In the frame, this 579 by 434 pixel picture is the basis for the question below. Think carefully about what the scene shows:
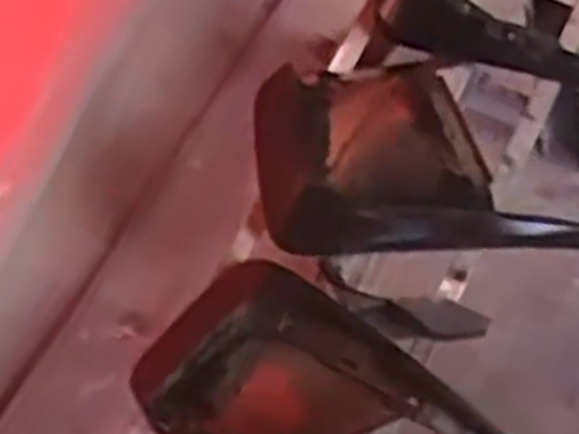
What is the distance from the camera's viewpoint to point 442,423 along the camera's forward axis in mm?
1093

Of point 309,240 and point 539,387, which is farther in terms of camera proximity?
point 539,387

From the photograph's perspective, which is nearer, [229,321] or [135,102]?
[229,321]

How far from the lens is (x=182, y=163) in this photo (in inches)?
60.09

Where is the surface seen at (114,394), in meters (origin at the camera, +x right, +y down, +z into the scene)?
(-0.246, 0.249, 1.442)

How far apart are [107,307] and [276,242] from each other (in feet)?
1.283

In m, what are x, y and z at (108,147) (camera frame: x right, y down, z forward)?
(-0.252, -0.095, 1.464)

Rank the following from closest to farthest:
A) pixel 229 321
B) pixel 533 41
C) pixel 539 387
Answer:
1. pixel 229 321
2. pixel 533 41
3. pixel 539 387

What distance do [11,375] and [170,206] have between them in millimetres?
327

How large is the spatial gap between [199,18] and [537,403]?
717mm

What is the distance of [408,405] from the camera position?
109.8 cm

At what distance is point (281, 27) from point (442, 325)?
65.5cm

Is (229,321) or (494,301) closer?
(229,321)

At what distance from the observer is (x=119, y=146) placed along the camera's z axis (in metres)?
1.471

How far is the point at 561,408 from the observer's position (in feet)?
4.525

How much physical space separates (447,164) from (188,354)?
35.3 cm

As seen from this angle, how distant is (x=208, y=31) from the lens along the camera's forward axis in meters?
1.515

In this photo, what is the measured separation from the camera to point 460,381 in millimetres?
1402

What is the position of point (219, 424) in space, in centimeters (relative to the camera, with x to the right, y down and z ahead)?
(-7.1, 21.1, 103.7)

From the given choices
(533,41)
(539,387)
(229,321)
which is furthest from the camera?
(539,387)

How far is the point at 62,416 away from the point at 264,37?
627 mm

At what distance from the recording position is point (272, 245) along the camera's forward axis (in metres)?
1.151

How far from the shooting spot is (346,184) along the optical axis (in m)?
1.139
